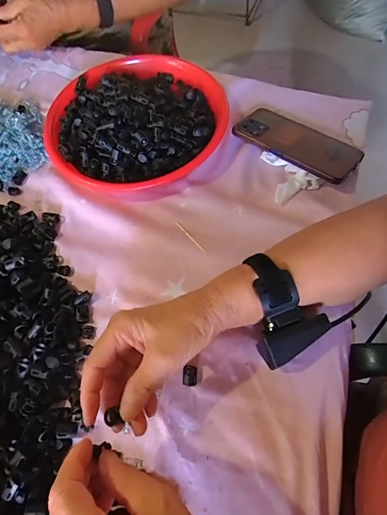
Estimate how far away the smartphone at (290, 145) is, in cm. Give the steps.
Opposite edges: (245, 116), (354, 170)
Real span parallel to the image plane ≈ 16.2 cm
Span in the image = √((354 − 245)² + (170 − 116)²) = 122 px
Focal length ≈ 330 px
Distance = focal length × real span / span in the image = 330 × 16.2 / 122 = 43.8 cm
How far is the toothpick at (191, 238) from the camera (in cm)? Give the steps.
Opposite edges: (176, 222), (204, 253)
Real span parallel to the image plane ≈ 5.1 cm
Span in the image = √((204 − 176)² + (253 − 222)²) = 42 px
Distance = focal length × real span / span in the image = 330 × 5.1 / 42 = 40.1 cm
